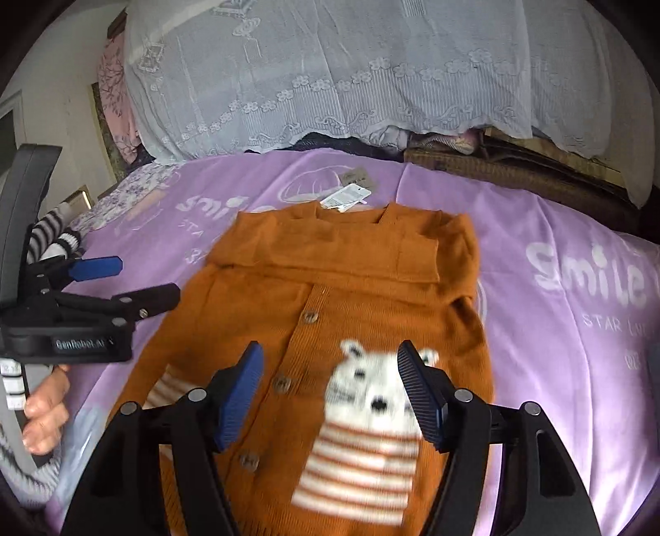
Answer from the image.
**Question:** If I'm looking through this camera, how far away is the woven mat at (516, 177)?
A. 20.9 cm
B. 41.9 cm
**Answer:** B.

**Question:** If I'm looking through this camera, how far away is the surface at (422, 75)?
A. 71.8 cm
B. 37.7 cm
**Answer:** B.

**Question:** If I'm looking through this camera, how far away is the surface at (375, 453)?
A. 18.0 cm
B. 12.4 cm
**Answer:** B.

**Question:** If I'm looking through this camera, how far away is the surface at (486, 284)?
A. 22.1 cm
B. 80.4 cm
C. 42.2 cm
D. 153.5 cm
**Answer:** A.

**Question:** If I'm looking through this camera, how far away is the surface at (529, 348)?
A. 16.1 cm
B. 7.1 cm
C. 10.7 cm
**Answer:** A.

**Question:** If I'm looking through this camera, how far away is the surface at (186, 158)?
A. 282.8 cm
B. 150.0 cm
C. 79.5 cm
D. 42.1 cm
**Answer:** C.

